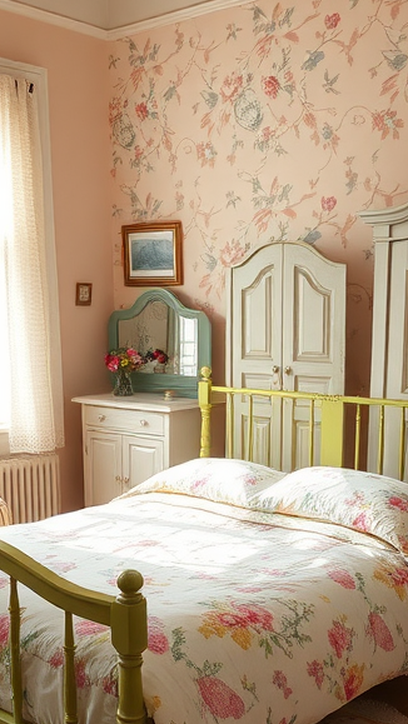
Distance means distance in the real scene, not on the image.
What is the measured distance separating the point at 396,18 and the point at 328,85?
0.40 metres

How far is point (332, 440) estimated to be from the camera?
12.9 ft

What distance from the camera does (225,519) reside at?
3420 millimetres

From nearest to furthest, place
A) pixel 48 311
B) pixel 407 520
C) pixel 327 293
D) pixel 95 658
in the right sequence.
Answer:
pixel 95 658
pixel 407 520
pixel 327 293
pixel 48 311

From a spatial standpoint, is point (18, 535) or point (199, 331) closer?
point (18, 535)

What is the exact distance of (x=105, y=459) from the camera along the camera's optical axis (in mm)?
4743

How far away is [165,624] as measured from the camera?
216cm

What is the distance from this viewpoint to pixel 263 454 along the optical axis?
4234 millimetres

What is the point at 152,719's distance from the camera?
1913 millimetres

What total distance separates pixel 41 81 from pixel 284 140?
135cm

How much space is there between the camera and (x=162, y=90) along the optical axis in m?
4.95

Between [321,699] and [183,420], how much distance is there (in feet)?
7.39

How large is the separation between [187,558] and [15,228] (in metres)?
2.32

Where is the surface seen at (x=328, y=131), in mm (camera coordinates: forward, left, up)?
(4265, -575, 1059)

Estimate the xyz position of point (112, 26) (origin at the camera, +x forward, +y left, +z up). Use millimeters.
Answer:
(5156, 517, 1862)

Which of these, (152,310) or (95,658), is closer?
(95,658)

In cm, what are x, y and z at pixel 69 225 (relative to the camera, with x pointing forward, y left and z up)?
(499, 75, 75)

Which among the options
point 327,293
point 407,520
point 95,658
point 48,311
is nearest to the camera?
point 95,658

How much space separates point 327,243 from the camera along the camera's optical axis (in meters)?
4.27

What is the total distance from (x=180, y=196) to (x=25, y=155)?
2.77ft

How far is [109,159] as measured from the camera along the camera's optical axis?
17.2 ft

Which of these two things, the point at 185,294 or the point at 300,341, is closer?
the point at 300,341

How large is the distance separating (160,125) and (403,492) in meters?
2.66
